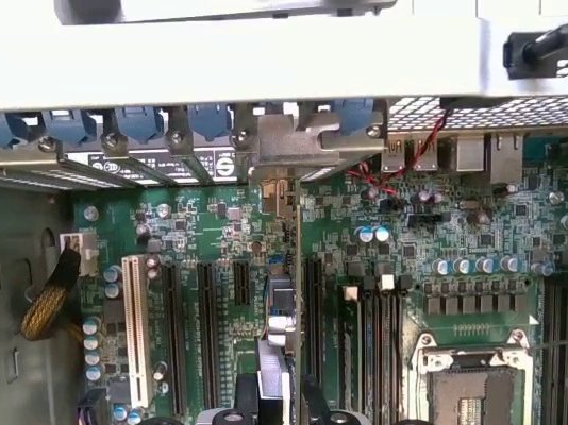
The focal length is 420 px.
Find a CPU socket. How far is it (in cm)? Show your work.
Pixel: (474, 398)
Edges: (404, 396), (532, 396)
Apparent size = 532 − 404 = 128 px
Real size ≈ 7.9 cm
Depth = focal length × real size ÷ apparent size = 420 × 7.9 ÷ 128 = 25.9 cm
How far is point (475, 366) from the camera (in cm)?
24.8
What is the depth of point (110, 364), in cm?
24.6
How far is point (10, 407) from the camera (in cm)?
18.3
